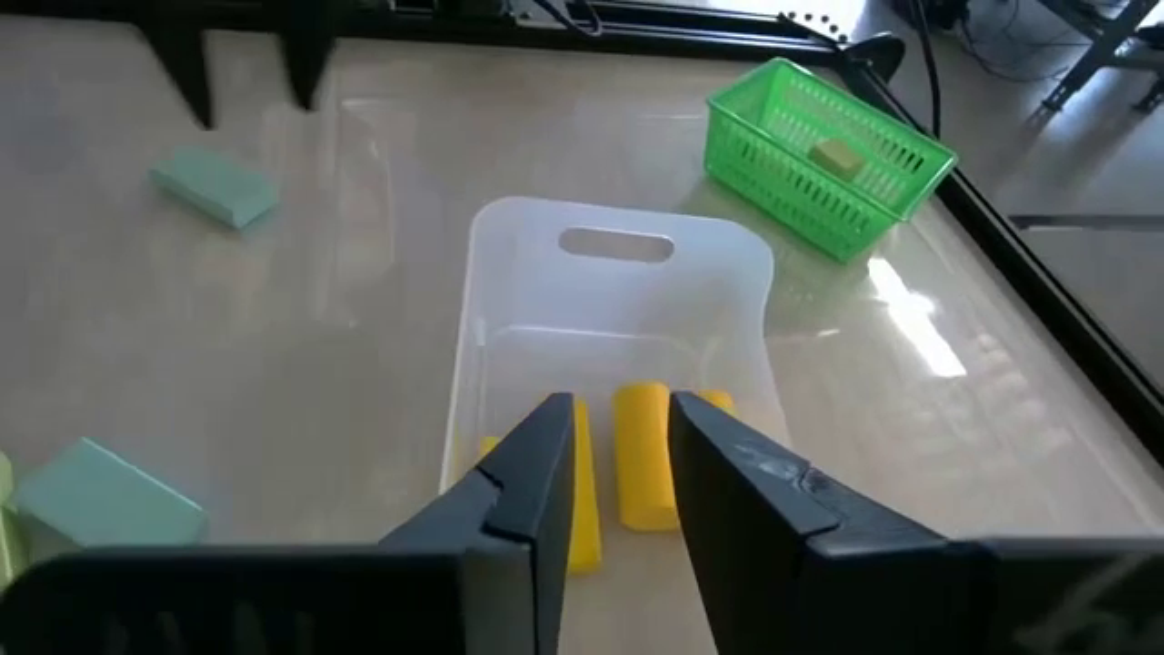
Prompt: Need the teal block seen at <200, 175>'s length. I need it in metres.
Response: 0.066

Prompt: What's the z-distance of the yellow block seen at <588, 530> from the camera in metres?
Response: 0.238

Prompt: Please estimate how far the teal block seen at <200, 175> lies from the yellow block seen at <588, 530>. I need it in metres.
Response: 0.294

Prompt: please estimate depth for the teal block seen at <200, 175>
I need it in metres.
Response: 0.337

